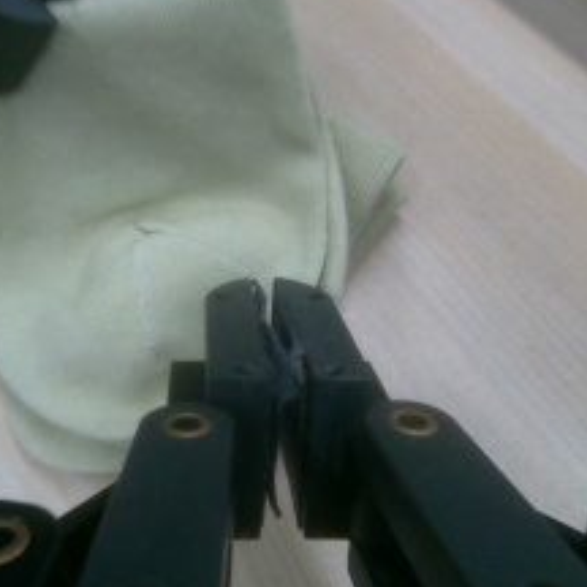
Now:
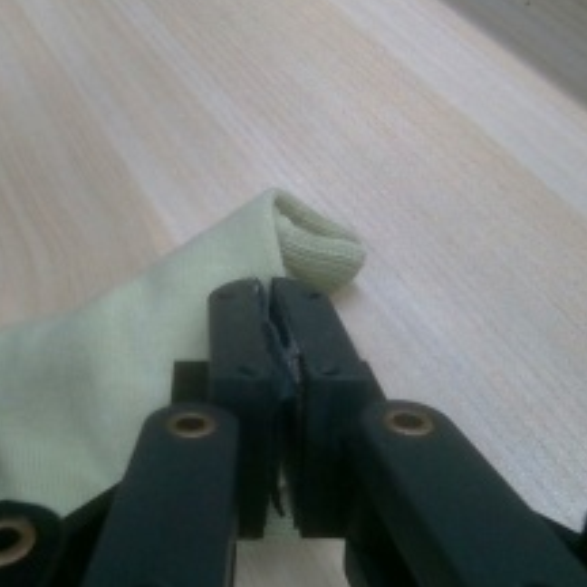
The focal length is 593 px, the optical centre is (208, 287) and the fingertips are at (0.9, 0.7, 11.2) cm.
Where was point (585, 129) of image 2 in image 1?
out of view
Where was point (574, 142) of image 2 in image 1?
out of view
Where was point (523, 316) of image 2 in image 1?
[556, 292]
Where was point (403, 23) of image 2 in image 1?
out of view
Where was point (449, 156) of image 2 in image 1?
[481, 133]
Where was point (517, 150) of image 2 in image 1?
[548, 130]
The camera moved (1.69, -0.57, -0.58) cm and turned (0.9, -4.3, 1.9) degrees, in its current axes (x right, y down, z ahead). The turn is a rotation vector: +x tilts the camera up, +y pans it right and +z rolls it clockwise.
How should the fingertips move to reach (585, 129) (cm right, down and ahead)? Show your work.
Same point in image 1: out of view, so can't triangulate
Depth ≈ 14.4 cm
Right of the camera ≈ 9.3 cm
Down from the camera ≈ -3.9 cm
Offset = (right, down, depth) − fingertips = (9.3, -3.9, 14.4) − (0.9, 0.7, 11.2) = (8.4, -4.6, 3.2) cm
If I closed now, would that point be between the fingertips? no
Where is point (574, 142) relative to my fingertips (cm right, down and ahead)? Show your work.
Same point in image 1: out of view, so can't triangulate
Depth ≈ 14.3 cm
Right of the camera = (x − centre x) × depth ÷ focal length = (574 − 208) × 14.3 ÷ 593 = 8.8 cm
Down from the camera = (y − centre y) × depth ÷ focal length = (142 − 287) × 14.3 ÷ 593 = -3.5 cm
Offset = (right, down, depth) − fingertips = (8.8, -3.5, 14.3) − (0.9, 0.7, 11.2) = (7.9, -4.2, 3.1) cm
If I closed now, would that point be between the fingertips? no
